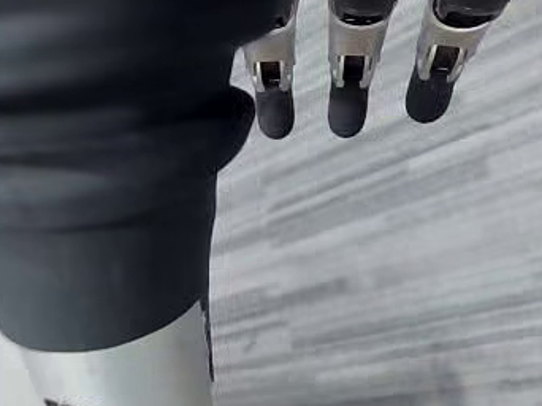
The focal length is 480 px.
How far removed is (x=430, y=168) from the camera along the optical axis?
0.622 meters

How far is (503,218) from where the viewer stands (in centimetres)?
55.4

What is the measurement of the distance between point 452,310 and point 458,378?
80mm

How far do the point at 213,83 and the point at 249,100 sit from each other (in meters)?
0.010

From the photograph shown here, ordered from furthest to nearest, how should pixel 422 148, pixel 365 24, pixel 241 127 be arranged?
pixel 422 148 → pixel 365 24 → pixel 241 127

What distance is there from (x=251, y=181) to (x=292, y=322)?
0.804 feet

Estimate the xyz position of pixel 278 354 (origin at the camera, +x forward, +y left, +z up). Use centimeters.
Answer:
(70.4, -1.1, -22.7)

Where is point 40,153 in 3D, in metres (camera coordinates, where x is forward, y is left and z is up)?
(0.049, 0.023, 0.005)

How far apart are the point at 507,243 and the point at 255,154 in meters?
0.421

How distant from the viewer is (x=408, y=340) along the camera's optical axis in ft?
1.940

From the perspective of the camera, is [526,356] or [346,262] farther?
[346,262]

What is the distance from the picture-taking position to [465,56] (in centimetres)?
15.0

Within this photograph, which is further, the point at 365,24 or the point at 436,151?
the point at 436,151

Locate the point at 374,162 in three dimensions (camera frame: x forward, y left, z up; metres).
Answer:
(0.672, -0.147, 0.057)

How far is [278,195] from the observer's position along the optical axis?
0.764 metres

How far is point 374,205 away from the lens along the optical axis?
65.8 cm

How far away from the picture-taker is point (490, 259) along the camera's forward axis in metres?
0.553

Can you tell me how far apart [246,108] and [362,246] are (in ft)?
2.010

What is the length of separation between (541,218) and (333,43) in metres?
0.479

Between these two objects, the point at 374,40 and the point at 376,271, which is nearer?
the point at 374,40

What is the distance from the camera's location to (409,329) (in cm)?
59.3

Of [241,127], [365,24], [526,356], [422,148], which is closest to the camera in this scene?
[241,127]

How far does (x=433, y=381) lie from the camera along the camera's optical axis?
22.08 inches
